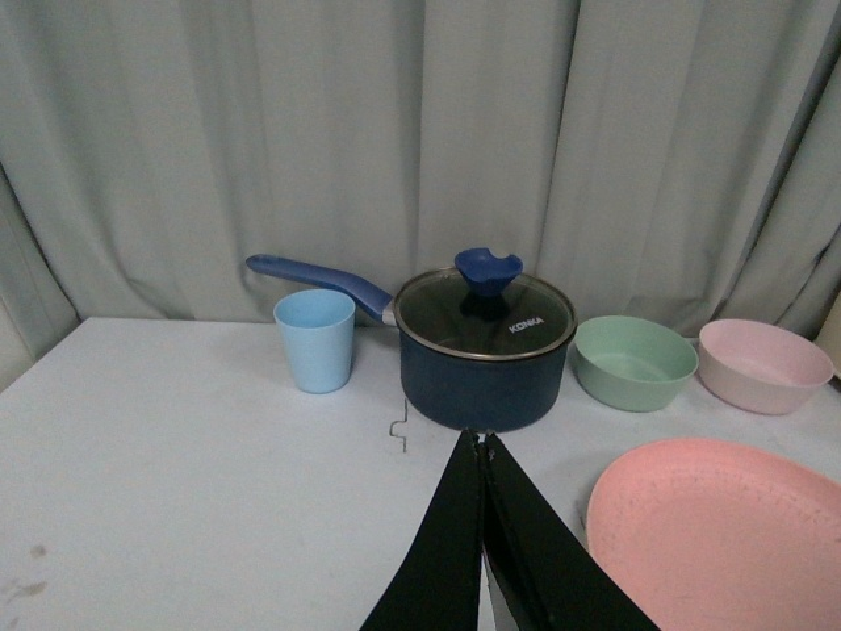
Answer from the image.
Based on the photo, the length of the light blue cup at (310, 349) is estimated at 10.3 centimeters.
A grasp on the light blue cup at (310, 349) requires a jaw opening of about 6.6 centimeters.
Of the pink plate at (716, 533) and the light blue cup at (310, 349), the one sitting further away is the light blue cup.
